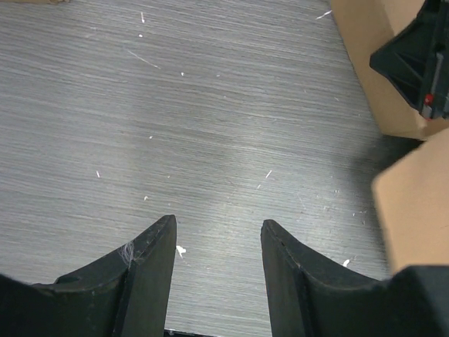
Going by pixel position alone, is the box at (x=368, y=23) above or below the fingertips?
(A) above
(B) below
A
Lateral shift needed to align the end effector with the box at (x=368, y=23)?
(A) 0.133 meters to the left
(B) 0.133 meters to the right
B
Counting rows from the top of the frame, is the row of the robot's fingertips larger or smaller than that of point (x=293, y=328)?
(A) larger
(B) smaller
B
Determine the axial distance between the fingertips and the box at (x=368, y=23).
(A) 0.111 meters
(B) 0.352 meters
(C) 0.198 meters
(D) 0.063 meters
C
